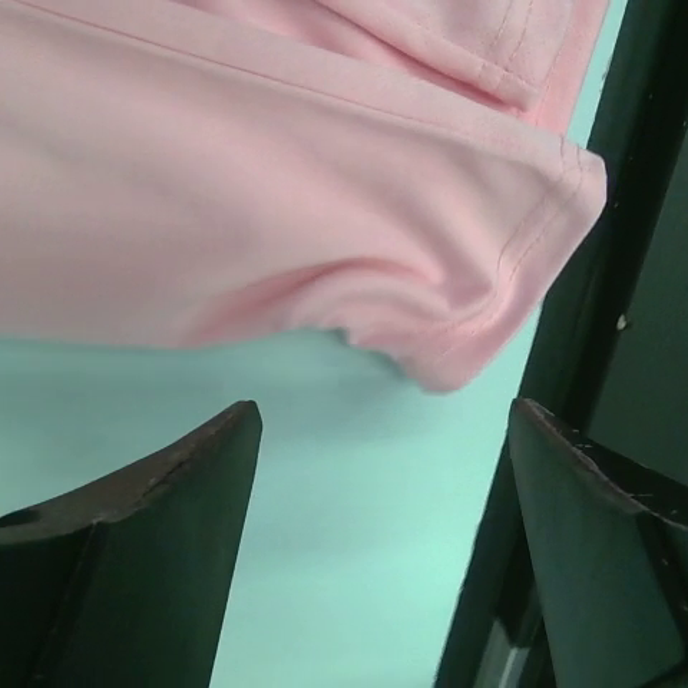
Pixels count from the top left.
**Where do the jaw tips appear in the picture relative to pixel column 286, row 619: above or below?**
above

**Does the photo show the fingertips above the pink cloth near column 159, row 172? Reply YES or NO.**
NO

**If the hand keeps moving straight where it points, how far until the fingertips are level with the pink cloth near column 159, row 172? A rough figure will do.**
53 mm

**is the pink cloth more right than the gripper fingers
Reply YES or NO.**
NO

